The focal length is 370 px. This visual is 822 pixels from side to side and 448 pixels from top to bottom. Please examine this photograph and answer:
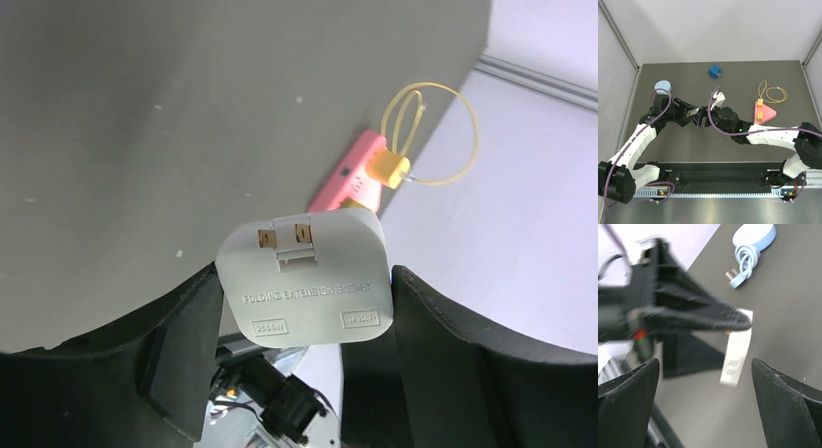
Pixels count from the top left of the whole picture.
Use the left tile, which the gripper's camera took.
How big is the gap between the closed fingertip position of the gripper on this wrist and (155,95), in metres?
0.163

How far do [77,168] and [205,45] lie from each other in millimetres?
114

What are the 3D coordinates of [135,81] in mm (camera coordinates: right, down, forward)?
(-101, -86, 218)

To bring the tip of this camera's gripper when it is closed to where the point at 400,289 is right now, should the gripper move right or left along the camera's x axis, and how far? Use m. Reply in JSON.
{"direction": "right", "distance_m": 0.031}

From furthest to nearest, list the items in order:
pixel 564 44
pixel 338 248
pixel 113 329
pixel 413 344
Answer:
pixel 564 44, pixel 338 248, pixel 413 344, pixel 113 329

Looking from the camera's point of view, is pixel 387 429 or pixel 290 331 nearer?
pixel 290 331

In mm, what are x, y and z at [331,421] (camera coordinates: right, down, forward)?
(41, 292, 537)

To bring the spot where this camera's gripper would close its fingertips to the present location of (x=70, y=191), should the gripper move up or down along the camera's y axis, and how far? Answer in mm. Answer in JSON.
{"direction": "up", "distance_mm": 40}

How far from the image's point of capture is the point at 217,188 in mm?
330

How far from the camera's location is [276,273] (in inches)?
5.47

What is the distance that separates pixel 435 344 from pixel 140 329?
6.9 centimetres

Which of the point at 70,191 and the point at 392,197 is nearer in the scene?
the point at 70,191

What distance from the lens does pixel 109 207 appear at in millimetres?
249

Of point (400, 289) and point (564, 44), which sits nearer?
point (400, 289)

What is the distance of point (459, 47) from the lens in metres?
0.659

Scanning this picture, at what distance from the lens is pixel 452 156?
2.747ft

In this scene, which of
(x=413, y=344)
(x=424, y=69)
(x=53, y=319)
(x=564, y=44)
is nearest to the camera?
(x=413, y=344)

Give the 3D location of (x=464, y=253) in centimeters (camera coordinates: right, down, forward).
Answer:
(35.4, 6.3, 79.9)

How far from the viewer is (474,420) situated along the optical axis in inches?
2.70

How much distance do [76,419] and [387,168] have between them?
46.8 cm

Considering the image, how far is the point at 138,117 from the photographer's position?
23.2cm

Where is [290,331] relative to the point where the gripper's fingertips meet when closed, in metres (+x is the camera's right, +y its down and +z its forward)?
(-0.007, 0.025, 0.001)

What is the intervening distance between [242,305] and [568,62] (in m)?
0.847

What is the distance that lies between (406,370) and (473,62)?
2.760 ft

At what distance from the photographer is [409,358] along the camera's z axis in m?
0.110

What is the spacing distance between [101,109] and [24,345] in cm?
17.6

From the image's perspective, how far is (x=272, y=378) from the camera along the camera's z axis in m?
0.591
